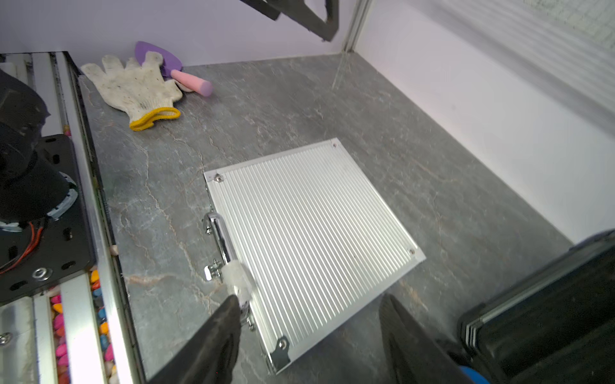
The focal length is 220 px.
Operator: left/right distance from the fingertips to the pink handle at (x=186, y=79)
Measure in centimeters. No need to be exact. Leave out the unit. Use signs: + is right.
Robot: -23
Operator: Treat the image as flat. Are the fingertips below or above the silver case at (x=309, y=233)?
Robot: below
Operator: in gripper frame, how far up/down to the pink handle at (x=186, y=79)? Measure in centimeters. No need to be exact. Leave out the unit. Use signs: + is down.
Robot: -8
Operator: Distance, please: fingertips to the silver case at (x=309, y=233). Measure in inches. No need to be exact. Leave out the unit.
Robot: 9
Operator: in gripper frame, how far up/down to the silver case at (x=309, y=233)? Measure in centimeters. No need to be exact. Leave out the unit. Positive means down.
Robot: 11
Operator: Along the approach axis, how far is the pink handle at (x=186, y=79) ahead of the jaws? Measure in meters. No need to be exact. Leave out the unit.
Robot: 0.37
